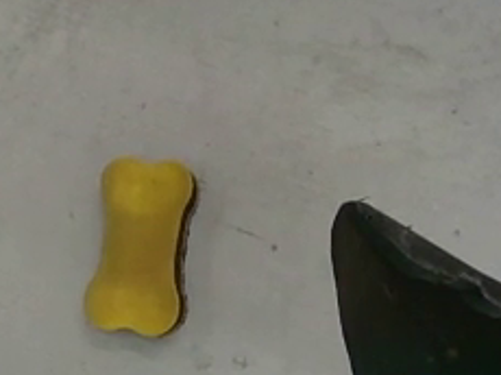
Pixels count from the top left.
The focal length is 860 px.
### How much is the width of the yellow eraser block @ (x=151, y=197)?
35 mm

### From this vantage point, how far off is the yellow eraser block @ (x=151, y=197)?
359 mm

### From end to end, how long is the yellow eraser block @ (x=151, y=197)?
69 mm

